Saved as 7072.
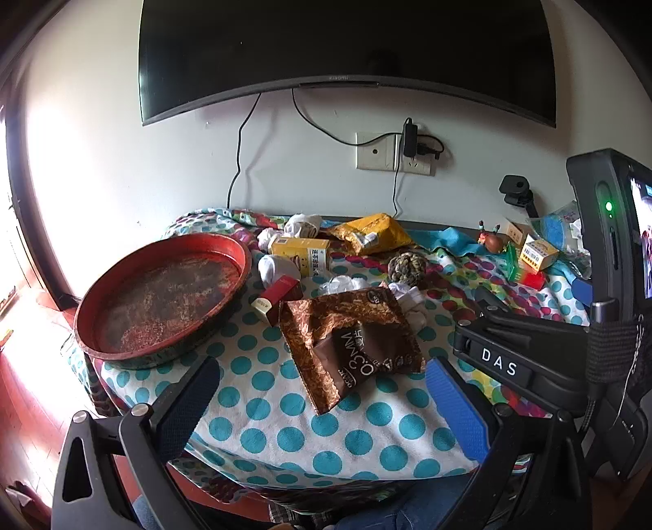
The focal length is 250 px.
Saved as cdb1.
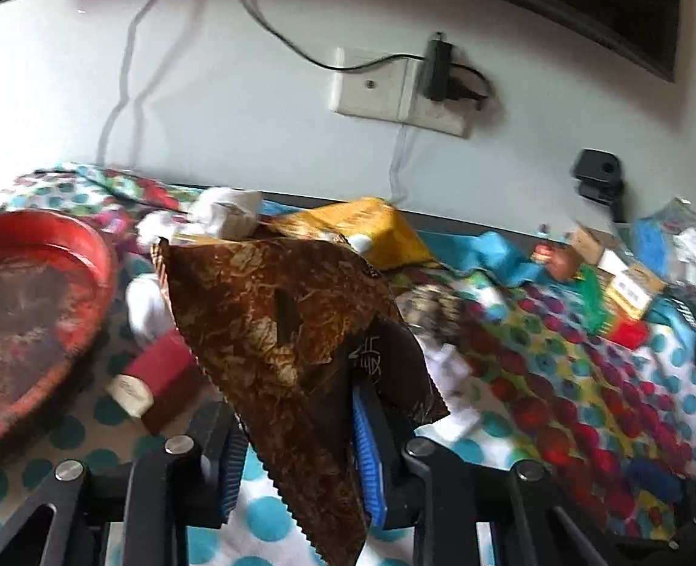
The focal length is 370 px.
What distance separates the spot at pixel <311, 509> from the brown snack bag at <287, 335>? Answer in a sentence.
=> As the crow flies, the spot at pixel <311, 509> to the brown snack bag at <287, 335> is 4.6 cm.
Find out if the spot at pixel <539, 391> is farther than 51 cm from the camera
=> nope
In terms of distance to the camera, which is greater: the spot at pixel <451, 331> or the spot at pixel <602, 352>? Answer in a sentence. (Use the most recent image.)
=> Between the spot at pixel <451, 331> and the spot at pixel <602, 352>, the greater distance from the camera belongs to the spot at pixel <602, 352>.
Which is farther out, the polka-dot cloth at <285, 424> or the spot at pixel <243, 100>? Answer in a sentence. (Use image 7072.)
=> Of the polka-dot cloth at <285, 424> and the spot at pixel <243, 100>, the more distant from the viewpoint is the spot at pixel <243, 100>.
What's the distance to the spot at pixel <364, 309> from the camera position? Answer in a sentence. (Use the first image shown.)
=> The depth of the spot at pixel <364, 309> is 25.8 cm.
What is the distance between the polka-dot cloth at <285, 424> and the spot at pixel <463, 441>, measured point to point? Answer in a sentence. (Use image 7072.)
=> Between the polka-dot cloth at <285, 424> and the spot at pixel <463, 441>, the distance is 17.9 cm.
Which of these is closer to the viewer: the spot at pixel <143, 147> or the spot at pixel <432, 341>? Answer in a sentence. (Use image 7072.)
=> Of the spot at pixel <143, 147> and the spot at pixel <432, 341>, the shallower in depth is the spot at pixel <432, 341>.
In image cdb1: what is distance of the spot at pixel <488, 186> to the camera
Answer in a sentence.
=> The estimated depth of the spot at pixel <488, 186> from the camera is 50.1 cm.
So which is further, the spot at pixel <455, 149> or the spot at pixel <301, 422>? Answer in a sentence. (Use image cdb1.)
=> Of the pair the spot at pixel <455, 149> and the spot at pixel <301, 422>, the one farther out is the spot at pixel <455, 149>.
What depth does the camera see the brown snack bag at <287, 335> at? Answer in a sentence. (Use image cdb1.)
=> Measured from the camera, the brown snack bag at <287, 335> is 8.8 cm away.
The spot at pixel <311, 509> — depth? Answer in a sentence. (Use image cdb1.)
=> Along the camera's viewing axis, the spot at pixel <311, 509> is 8.3 cm out.
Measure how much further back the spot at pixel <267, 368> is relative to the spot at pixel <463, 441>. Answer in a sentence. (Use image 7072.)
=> Behind the spot at pixel <463, 441>, at a greater camera distance, sits the spot at pixel <267, 368>, by 19.1 cm.
